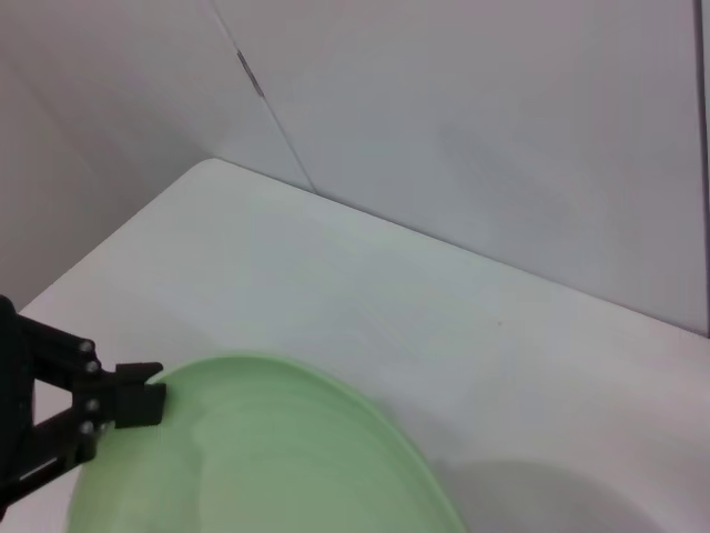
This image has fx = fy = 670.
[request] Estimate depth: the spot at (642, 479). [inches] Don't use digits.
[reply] Fifteen inches.
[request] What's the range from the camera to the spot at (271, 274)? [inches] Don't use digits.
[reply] Twenty-four inches.
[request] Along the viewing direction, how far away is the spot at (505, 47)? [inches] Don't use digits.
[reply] Fourteen inches.
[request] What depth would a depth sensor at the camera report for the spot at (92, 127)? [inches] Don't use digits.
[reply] Forty-four inches.
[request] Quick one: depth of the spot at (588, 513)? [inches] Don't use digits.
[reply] Fifteen inches.
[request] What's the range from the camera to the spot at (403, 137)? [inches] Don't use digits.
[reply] Nineteen inches.
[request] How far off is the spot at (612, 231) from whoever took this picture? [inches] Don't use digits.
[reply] Sixteen inches.
